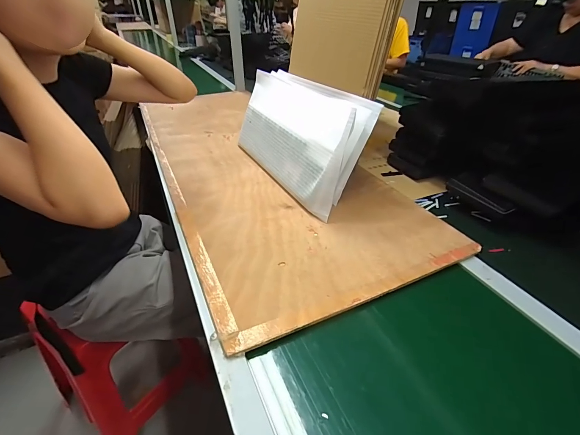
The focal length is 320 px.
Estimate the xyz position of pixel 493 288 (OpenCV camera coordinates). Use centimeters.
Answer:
(33.3, 11.7, 52.0)

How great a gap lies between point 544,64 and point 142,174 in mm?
2498

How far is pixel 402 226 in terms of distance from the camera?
25.98 inches

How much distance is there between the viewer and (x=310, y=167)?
2.206ft

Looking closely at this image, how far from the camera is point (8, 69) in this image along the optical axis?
395mm

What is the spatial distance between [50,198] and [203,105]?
3.485 feet

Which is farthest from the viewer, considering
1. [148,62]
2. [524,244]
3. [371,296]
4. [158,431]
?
[158,431]

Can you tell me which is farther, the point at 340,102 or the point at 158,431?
the point at 158,431

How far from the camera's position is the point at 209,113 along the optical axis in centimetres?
126.6

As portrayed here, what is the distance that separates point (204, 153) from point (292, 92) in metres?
0.326

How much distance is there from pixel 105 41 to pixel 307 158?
1.510ft

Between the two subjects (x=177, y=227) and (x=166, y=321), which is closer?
(x=177, y=227)

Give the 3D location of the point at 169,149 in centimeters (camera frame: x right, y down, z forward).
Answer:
(-37.1, -21.2, 98.3)

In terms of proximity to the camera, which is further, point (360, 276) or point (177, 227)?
point (177, 227)

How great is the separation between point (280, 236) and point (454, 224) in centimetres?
37.7

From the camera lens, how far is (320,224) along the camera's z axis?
653 mm

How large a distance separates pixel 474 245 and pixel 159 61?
0.770 m

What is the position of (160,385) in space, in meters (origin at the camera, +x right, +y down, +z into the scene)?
(-0.400, 0.519, 0.984)

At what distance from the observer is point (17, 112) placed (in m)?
0.396

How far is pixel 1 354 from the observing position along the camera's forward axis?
1203 millimetres

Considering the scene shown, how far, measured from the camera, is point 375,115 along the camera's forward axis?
63.4 cm

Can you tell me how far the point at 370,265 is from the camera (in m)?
0.558

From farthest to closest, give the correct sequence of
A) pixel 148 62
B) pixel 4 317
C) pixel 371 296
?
pixel 4 317
pixel 148 62
pixel 371 296
